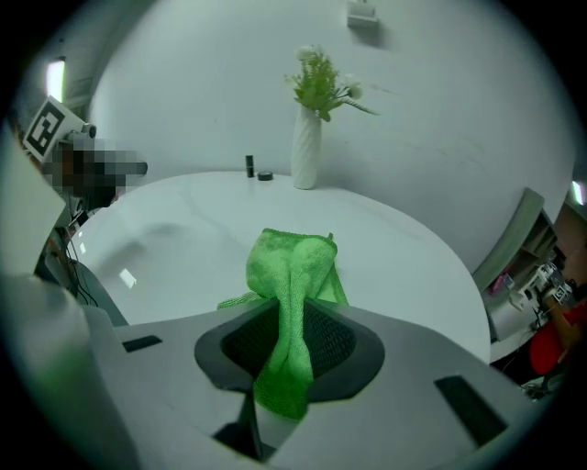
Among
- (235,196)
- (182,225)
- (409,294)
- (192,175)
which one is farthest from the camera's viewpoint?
(192,175)

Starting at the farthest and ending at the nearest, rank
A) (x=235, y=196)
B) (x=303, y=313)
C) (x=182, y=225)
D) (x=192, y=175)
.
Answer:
(x=192, y=175), (x=235, y=196), (x=182, y=225), (x=303, y=313)

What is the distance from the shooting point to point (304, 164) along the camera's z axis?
31.2 centimetres

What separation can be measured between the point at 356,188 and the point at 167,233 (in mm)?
537

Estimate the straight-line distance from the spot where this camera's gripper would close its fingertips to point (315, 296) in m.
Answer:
0.030

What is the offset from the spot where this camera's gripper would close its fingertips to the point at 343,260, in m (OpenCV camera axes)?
(0.071, -0.018, 0.066)

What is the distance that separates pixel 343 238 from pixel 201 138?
0.696 meters

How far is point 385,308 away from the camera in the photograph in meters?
0.118

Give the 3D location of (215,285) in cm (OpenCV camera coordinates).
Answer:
(-8.5, 5.8, 13.5)

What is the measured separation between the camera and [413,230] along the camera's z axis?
0.227m

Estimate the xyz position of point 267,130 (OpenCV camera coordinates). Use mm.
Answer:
(-92, -357, 415)

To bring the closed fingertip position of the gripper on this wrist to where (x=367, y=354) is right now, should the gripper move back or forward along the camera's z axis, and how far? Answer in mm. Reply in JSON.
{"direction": "back", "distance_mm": 66}

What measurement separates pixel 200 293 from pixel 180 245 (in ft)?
0.338

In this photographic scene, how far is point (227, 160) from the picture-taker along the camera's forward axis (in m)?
0.508

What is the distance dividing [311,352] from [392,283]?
0.122m

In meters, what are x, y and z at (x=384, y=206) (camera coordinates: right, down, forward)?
(0.227, -0.068, 0.308)

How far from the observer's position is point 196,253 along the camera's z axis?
17.0 centimetres

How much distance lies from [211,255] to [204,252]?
0.042ft

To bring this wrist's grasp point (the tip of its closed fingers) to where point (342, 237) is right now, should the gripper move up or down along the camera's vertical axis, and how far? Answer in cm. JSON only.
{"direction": "up", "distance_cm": 4.7}

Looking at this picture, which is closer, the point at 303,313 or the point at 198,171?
the point at 303,313

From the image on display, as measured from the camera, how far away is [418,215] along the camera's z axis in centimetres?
42.9

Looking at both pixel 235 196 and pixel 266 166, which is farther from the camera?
pixel 266 166

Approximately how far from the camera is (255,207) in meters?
0.276

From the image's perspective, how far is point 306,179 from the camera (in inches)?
13.26

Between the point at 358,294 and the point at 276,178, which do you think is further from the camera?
the point at 276,178

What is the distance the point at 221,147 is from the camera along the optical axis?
1.581 ft

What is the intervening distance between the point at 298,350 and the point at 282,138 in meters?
0.534
